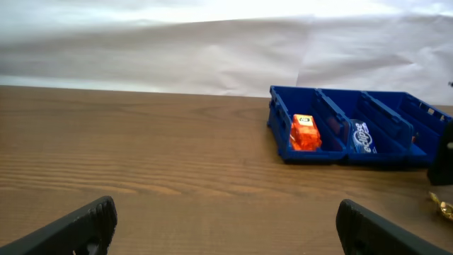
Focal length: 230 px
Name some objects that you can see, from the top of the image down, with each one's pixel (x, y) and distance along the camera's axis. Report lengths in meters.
1. blue plastic bin: [428, 122]; 0.423 m
2. blue plastic bin: [333, 127]; 0.398 m
3. orange snack package: [305, 135]; 0.395 m
4. blue plastic bin: [391, 135]; 0.396 m
5. black plastic object: [440, 173]; 0.261 m

